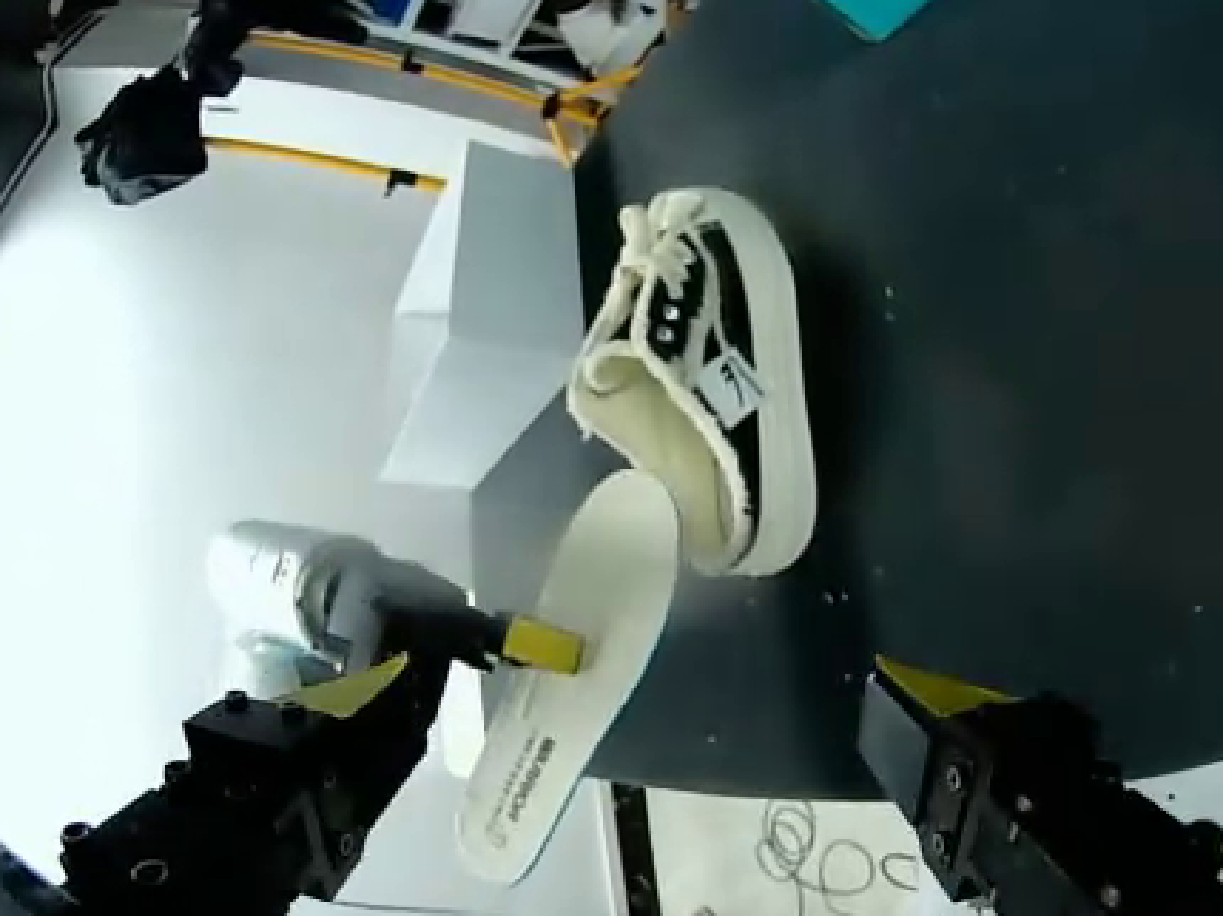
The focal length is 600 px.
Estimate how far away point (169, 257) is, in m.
1.348
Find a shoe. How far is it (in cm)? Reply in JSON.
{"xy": [689, 385], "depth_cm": 29.7}
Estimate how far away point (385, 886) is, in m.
1.223
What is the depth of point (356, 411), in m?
1.597
